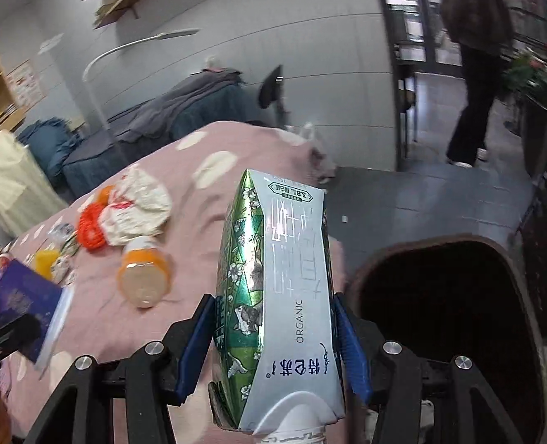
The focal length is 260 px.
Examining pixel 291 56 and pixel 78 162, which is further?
pixel 78 162

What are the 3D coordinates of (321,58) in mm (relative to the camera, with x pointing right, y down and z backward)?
(229, -796, -1029)

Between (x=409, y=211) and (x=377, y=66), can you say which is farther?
(x=409, y=211)

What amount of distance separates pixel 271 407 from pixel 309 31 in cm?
130.9

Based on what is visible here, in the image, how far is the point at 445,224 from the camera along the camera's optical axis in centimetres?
100.1

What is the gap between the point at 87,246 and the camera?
342 mm

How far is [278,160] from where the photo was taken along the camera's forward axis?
1.177ft

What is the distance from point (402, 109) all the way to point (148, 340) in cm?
135.6

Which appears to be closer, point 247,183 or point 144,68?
point 247,183

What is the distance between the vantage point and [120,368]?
0.206 feet

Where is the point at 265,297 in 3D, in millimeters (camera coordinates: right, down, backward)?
(-3, 28, -90)

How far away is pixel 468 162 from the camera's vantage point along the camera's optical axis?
1272 mm

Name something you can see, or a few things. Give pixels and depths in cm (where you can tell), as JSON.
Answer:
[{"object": "dark open trash bin", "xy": [447, 329], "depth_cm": 32.9}, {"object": "can", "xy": [31, 304]}]

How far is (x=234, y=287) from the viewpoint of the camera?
95 millimetres

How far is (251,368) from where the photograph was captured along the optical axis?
0.250ft

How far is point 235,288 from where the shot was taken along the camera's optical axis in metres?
0.095

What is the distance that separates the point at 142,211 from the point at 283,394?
367 millimetres

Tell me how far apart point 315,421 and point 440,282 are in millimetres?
292
